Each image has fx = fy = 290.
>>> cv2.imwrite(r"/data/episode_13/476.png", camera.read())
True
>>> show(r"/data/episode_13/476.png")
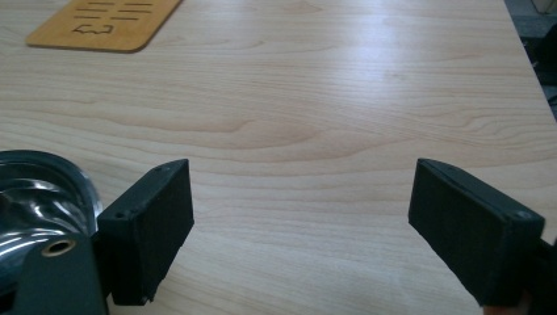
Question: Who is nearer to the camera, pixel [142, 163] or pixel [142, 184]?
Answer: pixel [142, 184]

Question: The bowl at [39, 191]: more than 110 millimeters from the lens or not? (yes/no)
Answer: yes

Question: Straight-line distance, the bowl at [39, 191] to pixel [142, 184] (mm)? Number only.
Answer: 119

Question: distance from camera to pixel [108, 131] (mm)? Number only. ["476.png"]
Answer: 213

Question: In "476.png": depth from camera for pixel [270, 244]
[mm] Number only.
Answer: 154

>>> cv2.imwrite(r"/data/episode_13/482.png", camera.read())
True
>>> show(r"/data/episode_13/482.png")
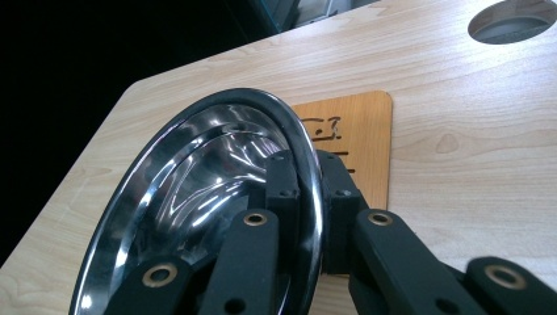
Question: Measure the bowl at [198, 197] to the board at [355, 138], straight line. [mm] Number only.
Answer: 116

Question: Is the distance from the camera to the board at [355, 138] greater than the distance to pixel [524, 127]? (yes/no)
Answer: yes

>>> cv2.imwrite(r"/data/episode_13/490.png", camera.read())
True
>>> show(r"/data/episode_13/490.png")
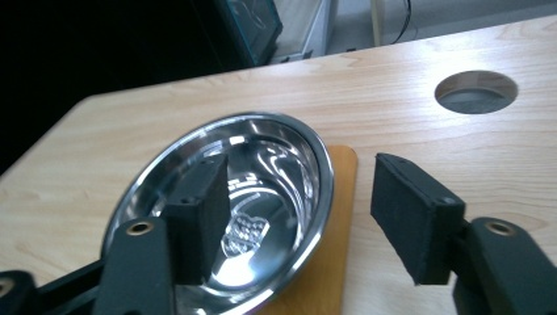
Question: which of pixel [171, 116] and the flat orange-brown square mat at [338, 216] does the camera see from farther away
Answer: pixel [171, 116]

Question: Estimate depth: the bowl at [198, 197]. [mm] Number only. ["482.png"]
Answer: 169

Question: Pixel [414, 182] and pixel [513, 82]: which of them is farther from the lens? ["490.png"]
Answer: pixel [513, 82]

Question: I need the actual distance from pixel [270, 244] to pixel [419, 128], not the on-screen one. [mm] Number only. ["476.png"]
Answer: 124

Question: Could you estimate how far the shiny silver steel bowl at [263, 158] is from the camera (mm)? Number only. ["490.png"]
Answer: 197

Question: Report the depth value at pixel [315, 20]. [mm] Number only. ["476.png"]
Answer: 276

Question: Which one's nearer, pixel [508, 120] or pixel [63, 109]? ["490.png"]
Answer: pixel [508, 120]

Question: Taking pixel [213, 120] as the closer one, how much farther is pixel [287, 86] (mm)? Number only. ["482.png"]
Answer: 128

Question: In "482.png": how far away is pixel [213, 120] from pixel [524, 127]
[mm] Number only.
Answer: 176

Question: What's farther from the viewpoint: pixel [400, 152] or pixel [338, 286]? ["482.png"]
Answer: pixel [400, 152]

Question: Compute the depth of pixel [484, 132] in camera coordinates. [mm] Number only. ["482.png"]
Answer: 169

